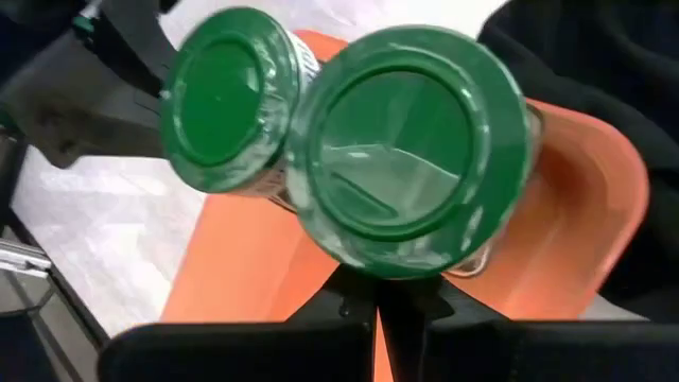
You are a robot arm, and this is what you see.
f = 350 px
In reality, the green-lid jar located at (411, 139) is 4.5 cm wide.
